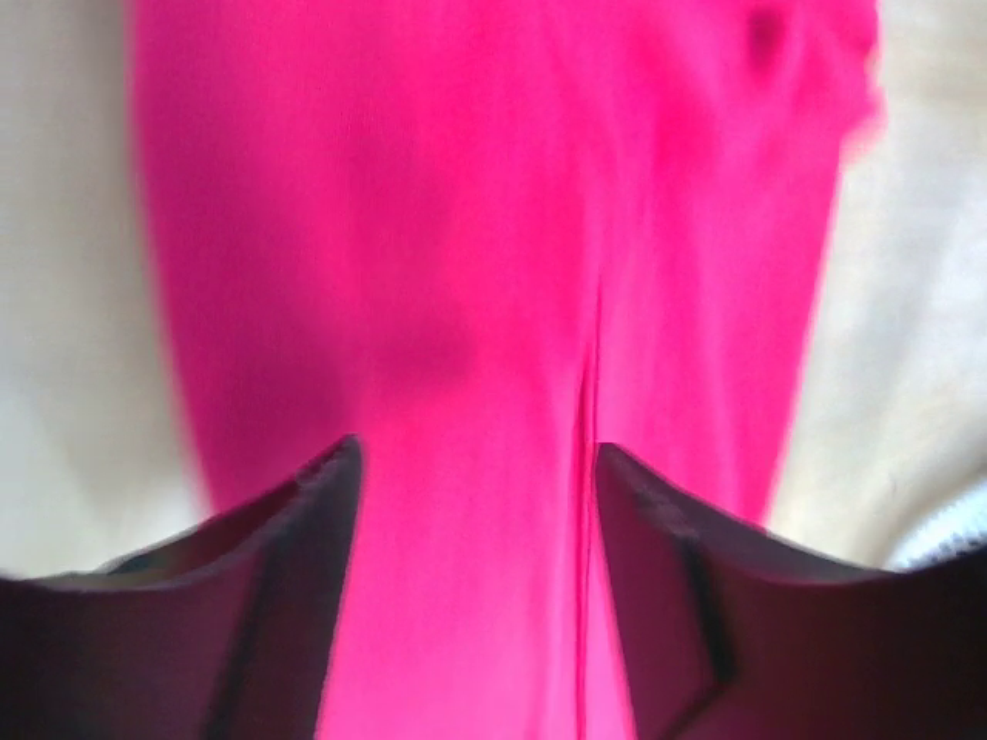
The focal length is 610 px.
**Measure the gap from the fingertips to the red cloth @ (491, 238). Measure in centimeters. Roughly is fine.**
about 6 centimeters

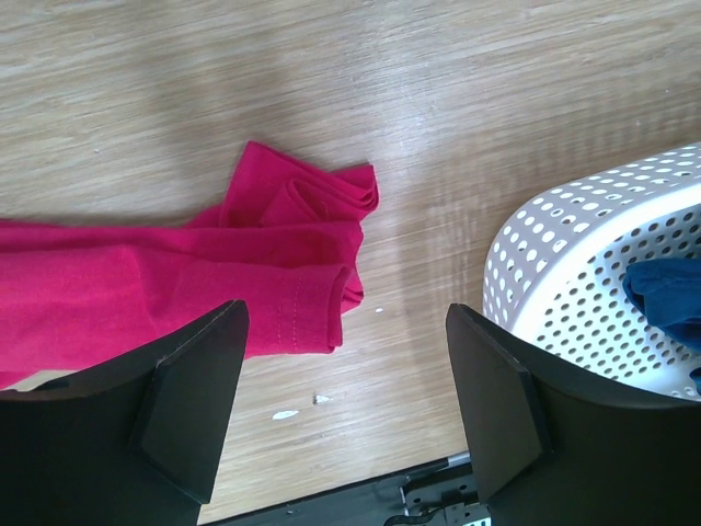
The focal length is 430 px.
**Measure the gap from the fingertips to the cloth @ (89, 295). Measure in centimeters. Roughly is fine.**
about 14 centimeters

